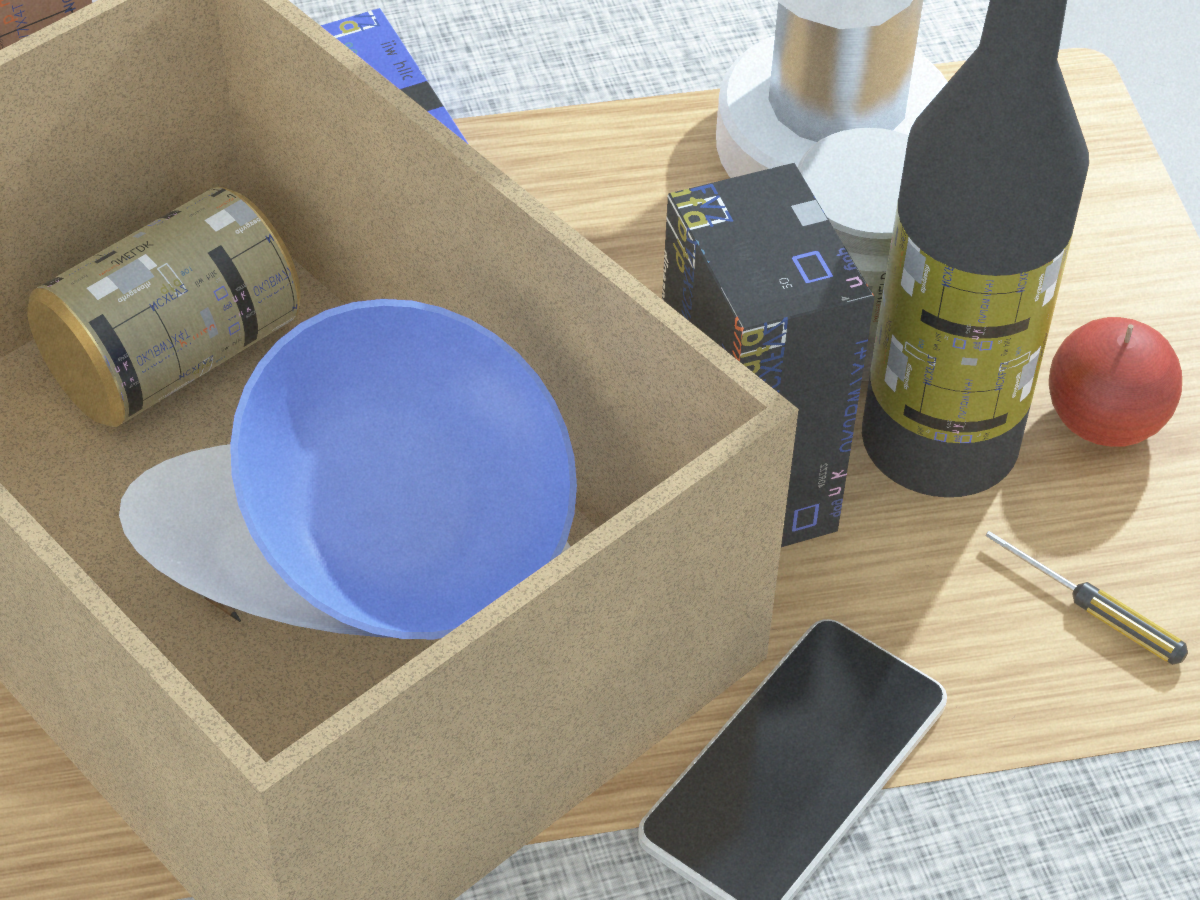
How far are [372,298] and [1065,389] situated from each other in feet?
1.10

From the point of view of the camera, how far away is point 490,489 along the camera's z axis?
3.272 feet

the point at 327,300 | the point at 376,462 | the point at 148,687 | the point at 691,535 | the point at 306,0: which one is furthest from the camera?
the point at 306,0

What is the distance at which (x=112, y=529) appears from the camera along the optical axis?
1.08 m

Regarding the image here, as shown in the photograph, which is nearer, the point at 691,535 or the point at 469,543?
the point at 691,535

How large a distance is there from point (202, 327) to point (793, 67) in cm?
32.5

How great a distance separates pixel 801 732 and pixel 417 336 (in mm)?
236

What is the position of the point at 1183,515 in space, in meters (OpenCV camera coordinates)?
(0.273, 0.031, 1.105)

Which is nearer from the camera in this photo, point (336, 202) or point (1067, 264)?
point (336, 202)

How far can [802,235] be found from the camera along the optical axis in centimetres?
99.3

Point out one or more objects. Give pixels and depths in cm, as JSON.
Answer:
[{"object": "bowl", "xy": [401, 466], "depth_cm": 98.9}, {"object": "screwdriver", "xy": [1113, 612], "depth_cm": 105.4}]

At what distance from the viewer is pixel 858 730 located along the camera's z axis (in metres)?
1.02

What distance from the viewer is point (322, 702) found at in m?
1.03

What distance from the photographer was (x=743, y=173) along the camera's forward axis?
122.3cm

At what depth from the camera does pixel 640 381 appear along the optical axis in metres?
0.98

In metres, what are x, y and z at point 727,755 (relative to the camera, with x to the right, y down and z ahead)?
(0.054, 0.130, 1.007)

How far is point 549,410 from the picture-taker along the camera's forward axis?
0.99 meters

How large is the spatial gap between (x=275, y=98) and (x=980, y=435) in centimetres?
36.4
